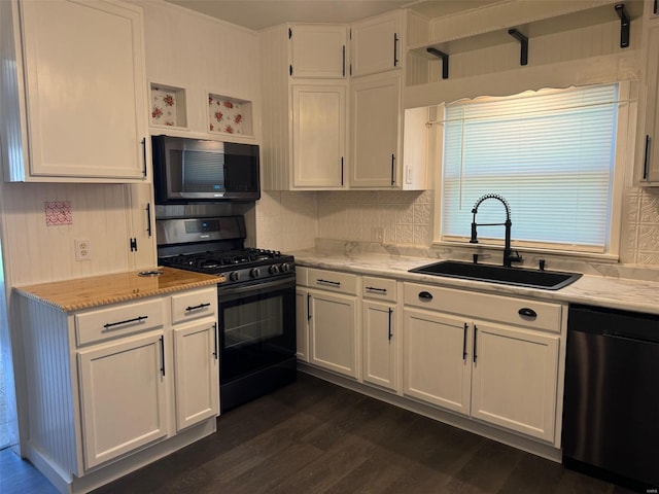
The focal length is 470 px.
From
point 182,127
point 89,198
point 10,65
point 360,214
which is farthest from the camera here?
point 360,214

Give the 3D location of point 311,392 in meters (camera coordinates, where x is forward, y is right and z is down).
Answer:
(3.23, -0.12, 1.00)

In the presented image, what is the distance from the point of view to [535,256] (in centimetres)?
292

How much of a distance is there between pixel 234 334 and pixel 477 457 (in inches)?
60.6

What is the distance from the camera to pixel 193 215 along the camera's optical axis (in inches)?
128

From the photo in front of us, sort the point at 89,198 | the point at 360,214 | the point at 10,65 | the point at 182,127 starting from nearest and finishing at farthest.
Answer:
the point at 10,65, the point at 89,198, the point at 182,127, the point at 360,214

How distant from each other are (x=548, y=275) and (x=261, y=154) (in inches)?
85.4

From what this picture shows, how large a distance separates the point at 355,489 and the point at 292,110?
2452mm

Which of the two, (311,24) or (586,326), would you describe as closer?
(586,326)

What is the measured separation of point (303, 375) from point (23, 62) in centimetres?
257

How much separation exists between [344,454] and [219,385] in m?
0.85

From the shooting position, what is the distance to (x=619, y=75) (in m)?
2.32

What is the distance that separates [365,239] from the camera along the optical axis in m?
3.81

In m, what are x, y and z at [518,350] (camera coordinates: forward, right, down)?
(2.43, 0.97, 0.53)

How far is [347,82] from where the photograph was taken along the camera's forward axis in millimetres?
3389

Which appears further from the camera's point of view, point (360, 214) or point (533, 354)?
point (360, 214)

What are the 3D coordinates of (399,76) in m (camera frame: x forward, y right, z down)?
(3.13, 0.46, -1.13)

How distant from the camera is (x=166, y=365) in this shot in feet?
7.86

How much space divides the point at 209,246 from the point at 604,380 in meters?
2.53

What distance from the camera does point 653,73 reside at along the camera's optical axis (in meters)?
2.19

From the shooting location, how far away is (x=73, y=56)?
88.0 inches

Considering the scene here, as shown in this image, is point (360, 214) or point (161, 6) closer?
point (161, 6)

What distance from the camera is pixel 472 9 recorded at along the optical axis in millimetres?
3029
